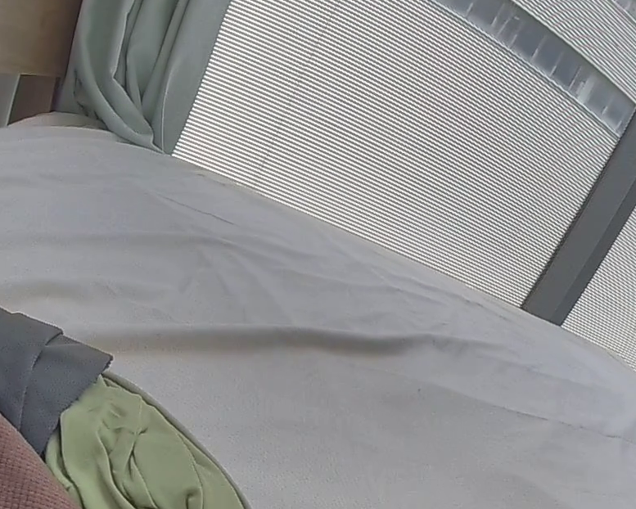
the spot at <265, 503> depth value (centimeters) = 25
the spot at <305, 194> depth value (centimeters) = 122
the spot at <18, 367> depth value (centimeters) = 20
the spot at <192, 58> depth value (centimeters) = 100
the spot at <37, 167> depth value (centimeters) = 60
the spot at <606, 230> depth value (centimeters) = 122
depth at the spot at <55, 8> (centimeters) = 80
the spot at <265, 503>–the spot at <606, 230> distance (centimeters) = 141
